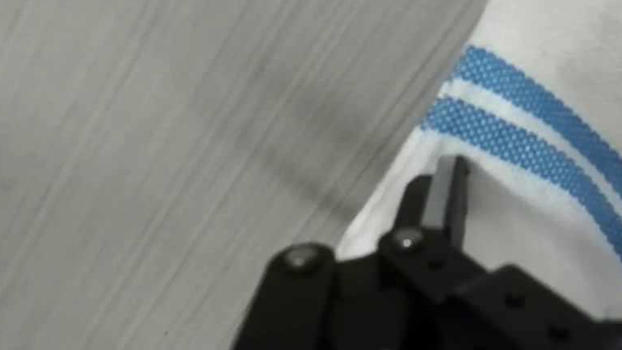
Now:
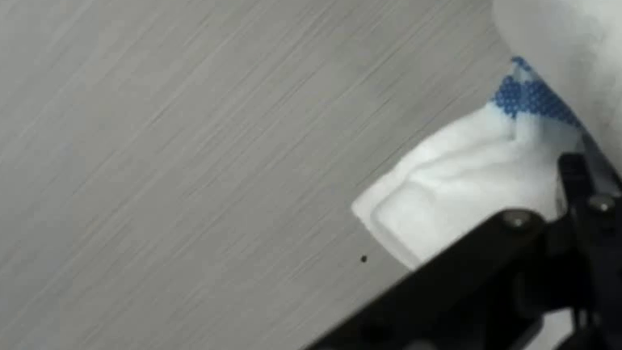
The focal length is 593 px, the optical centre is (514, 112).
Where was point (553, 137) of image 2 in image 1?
moved
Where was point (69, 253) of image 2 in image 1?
out of view
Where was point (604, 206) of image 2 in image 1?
on the gripper
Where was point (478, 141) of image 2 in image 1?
moved
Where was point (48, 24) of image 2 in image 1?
[285, 213]
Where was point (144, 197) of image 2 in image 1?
out of view
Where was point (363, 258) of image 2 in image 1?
out of view
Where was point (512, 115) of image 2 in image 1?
moved
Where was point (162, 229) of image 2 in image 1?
out of view
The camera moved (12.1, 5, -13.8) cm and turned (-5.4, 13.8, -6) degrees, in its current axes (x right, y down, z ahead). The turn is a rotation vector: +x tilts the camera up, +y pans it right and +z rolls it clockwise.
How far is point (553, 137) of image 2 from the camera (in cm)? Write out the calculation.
Match in image 1: it moved, so can't triangulate
Depth ~ 17.5 cm
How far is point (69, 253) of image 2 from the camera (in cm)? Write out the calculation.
Match in image 1: out of view, so can't triangulate
Depth ~ 36.5 cm
